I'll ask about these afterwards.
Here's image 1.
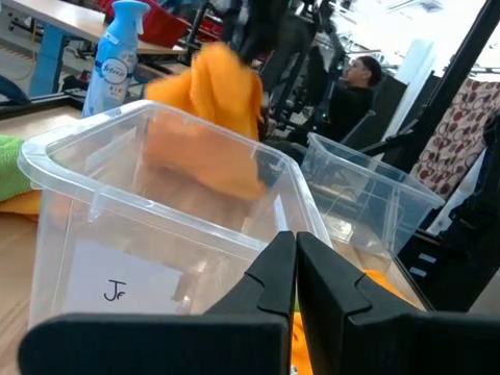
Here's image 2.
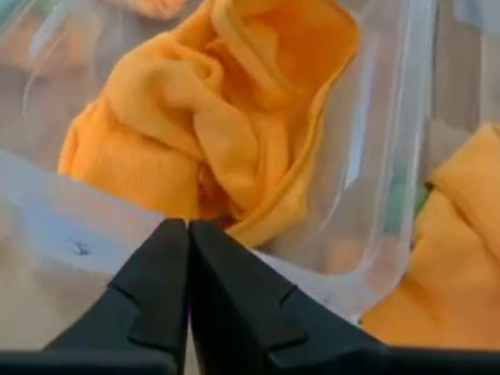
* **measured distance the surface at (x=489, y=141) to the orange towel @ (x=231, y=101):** 18.8 centimetres
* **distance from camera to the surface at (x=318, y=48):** 34.5 centimetres
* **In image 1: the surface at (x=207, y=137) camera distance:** 40.5 centimetres
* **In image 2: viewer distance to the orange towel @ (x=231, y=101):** 31.4 centimetres
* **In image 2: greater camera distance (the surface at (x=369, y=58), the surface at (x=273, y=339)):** The surface at (x=369, y=58)
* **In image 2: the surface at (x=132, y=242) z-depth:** 18.6 centimetres
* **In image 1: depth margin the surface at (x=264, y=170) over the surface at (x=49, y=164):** 23.1 centimetres
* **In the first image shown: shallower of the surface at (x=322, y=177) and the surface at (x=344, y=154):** The surface at (x=322, y=177)
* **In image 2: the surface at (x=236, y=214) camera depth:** 30.8 centimetres
